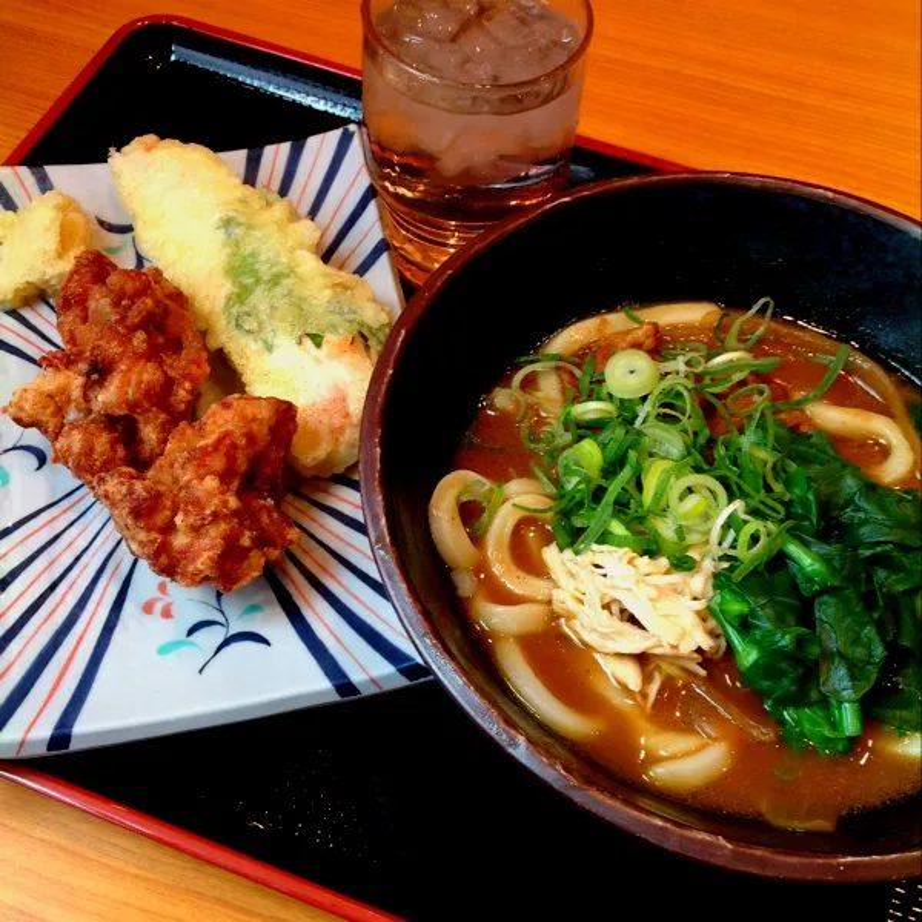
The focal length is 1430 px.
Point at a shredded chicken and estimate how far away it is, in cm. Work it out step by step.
Position in the image: (633, 610)
Edges: (550, 575), (723, 647)
Size in the image = sqrt((723 - 550)^2 + (647 - 575)^2) = 187 px
Real size: about 5.8 cm
Distance from the camera = focal length * real size / size in the image = 1430 * 5.8 / 187 = 44.4 cm
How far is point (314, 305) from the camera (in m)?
0.53
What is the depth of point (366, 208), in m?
0.57
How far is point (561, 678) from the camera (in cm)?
45.0
